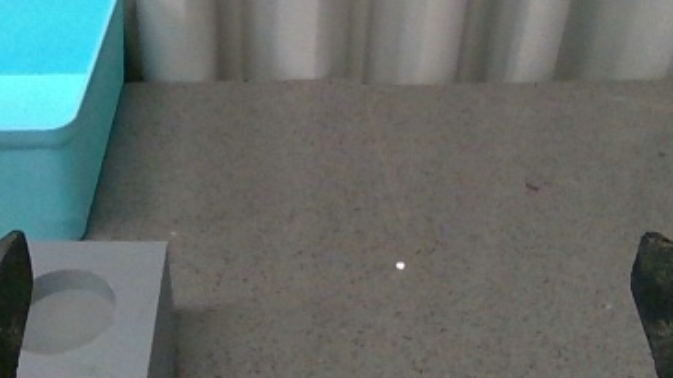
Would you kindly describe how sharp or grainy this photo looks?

The photo looks somewhat soft and grainy, with little fine detail.

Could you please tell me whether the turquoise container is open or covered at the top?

The turquoise container appears to be open at the top.

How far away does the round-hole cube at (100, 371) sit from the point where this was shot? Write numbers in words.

Twelve inches

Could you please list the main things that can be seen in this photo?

In view are a turquoise bin, a grey block with a round recess, a speckled grey surface with a small white spot, a pale pleated backdrop and two dark gripper tips.

